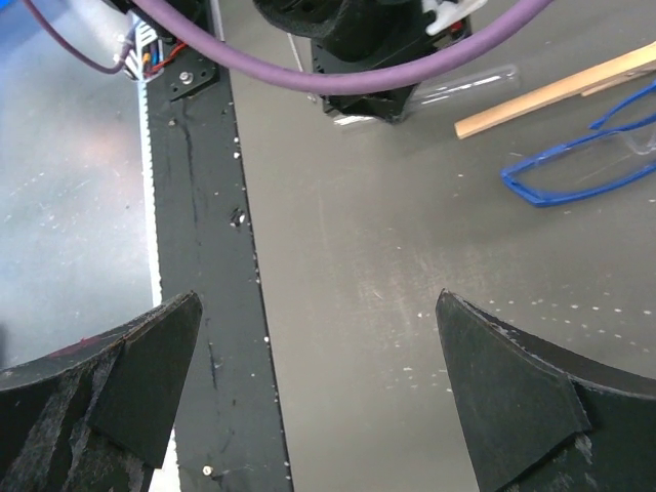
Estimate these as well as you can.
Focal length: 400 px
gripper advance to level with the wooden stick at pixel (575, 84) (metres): 0.18
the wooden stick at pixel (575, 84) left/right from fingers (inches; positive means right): 7
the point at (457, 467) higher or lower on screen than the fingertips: lower
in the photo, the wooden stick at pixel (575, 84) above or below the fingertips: above
